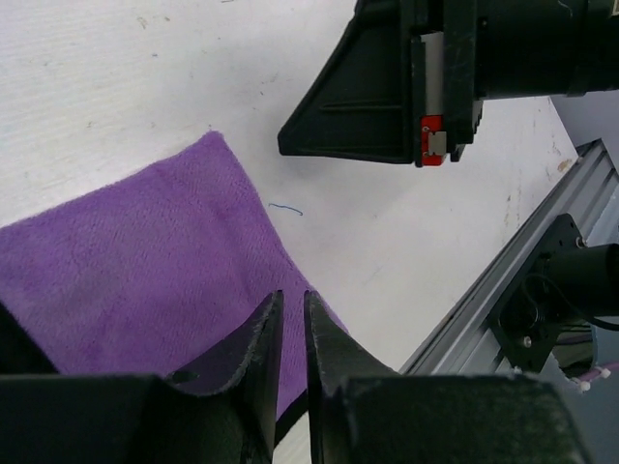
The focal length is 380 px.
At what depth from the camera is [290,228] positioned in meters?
0.235

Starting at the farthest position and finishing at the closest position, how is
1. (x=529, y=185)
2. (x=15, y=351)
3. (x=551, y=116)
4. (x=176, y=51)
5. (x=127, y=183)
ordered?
(x=551, y=116)
(x=529, y=185)
(x=176, y=51)
(x=127, y=183)
(x=15, y=351)

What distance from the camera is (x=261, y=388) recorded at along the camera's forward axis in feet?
0.287

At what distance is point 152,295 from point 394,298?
0.164m

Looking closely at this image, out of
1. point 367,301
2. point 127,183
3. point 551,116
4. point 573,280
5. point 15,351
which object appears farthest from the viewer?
point 551,116

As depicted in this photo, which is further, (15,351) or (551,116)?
(551,116)

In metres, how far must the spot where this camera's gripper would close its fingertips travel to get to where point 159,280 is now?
0.066

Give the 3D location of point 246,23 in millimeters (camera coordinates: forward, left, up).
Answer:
(250, 47, 142)

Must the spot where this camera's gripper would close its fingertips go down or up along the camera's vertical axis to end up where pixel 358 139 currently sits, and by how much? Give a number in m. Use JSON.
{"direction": "up", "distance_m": 0.071}

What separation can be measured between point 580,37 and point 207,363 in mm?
149

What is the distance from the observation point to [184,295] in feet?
0.574

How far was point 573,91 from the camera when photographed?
0.458 feet

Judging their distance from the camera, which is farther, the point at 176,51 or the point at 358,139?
the point at 176,51

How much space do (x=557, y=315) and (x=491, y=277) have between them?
0.074 meters

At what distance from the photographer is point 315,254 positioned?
240 millimetres

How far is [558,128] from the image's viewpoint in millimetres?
478

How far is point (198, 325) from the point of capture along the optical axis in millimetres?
177

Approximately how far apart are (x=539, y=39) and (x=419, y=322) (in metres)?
0.198

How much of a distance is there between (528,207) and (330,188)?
255mm

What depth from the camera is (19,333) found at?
141 millimetres

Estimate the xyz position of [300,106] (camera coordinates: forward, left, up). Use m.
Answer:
(0.191, 0.008, 0.065)

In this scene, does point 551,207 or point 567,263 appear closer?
point 567,263

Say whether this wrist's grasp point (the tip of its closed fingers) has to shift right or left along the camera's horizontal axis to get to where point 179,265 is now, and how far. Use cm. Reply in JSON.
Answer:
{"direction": "left", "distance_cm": 5.5}

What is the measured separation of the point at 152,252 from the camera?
0.169 metres

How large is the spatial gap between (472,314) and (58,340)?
0.282m

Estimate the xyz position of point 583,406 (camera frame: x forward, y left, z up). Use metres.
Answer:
(0.362, -0.260, -0.167)

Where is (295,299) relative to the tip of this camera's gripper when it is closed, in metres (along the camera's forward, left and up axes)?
(0.056, 0.003, -0.010)
